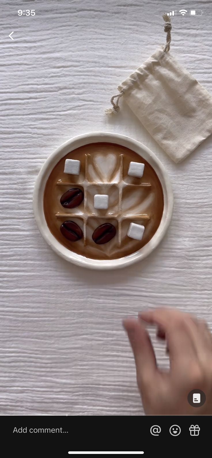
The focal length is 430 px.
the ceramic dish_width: 14 centimetres
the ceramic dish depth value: 43 centimetres
